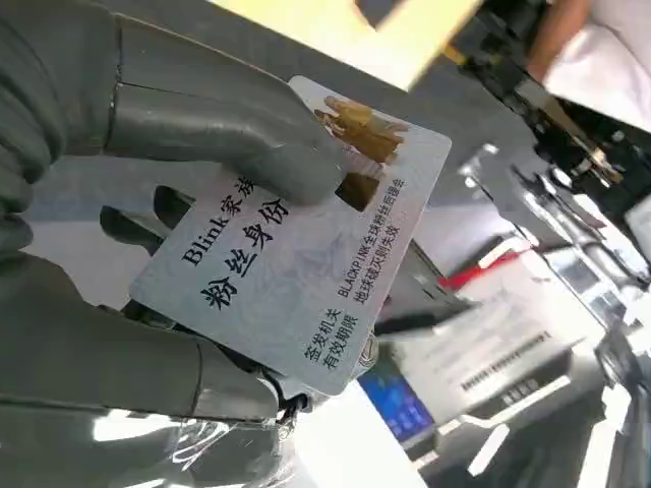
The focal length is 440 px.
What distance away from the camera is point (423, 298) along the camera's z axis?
1429 mm

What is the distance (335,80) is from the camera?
1.888 metres

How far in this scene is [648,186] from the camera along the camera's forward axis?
1834 mm

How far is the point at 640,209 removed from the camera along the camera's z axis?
1.828m

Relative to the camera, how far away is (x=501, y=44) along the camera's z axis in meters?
2.156
